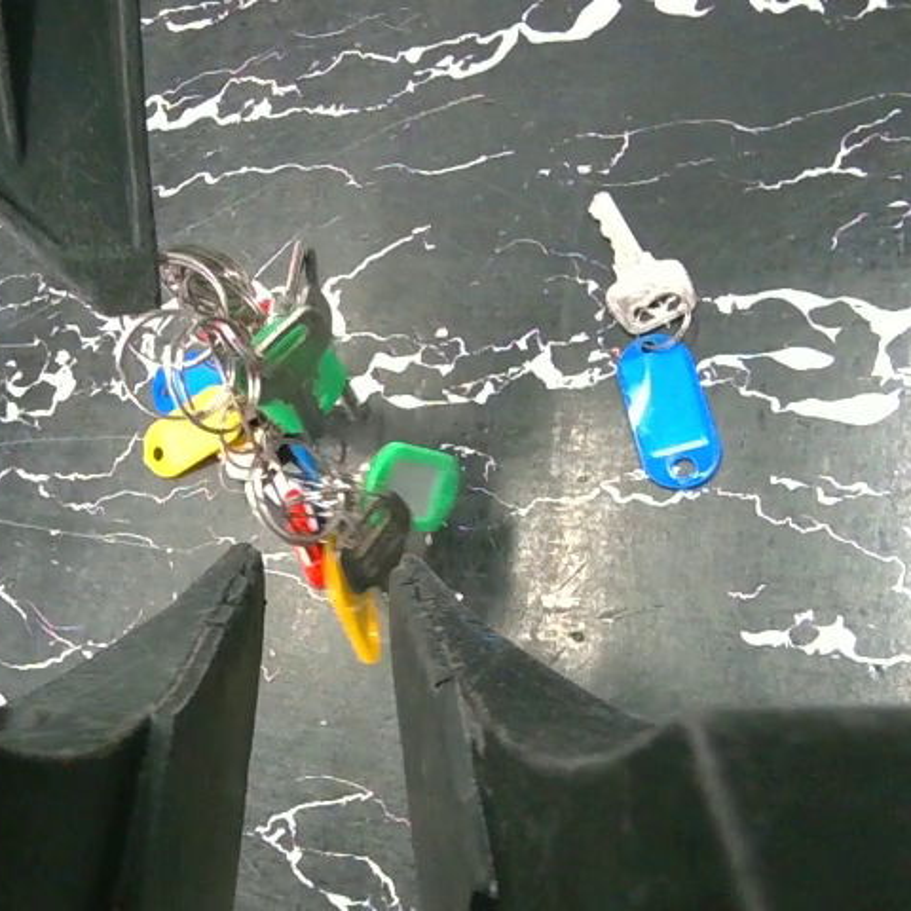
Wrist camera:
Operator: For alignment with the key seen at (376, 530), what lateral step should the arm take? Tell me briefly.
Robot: About 1.2 cm right, I think.
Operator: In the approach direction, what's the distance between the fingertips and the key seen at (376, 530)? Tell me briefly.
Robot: Around 2.6 cm forward.
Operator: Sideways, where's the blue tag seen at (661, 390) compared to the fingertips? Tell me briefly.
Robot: Should be 9.9 cm right.
